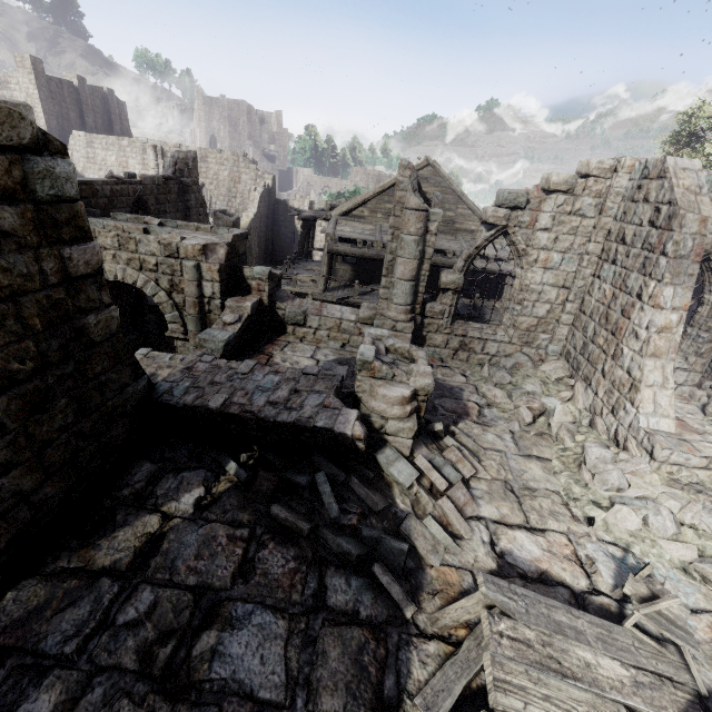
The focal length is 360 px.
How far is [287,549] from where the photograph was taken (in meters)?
4.97

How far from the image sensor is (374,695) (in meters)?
3.63

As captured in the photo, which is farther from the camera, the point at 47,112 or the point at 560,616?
the point at 47,112

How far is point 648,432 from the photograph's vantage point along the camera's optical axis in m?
6.92

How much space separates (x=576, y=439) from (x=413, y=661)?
6.08m

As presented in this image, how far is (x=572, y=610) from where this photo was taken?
4.01 metres

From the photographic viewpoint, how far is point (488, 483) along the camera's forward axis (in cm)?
662

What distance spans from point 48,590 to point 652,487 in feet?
29.8

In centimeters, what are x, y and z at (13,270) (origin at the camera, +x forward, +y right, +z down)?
(379, -364, -90)

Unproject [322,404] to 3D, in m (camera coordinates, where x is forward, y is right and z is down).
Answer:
(5.82, -0.55, 0.79)

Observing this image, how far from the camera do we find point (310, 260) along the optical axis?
22.9 m

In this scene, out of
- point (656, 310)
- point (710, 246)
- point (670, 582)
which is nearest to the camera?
point (670, 582)

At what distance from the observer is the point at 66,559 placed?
453cm

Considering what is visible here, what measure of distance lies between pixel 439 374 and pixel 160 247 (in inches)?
341

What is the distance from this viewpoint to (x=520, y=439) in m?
7.99

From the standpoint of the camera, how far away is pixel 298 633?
405 centimetres

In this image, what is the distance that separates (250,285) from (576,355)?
9628 millimetres

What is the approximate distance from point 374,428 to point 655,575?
15.4 feet

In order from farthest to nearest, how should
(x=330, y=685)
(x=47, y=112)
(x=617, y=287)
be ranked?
1. (x=47, y=112)
2. (x=617, y=287)
3. (x=330, y=685)

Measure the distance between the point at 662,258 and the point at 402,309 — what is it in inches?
230

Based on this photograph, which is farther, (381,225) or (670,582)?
(381,225)

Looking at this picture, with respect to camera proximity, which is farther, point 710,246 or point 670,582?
point 710,246

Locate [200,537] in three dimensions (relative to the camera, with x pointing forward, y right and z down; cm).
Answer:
(499, -217, 255)
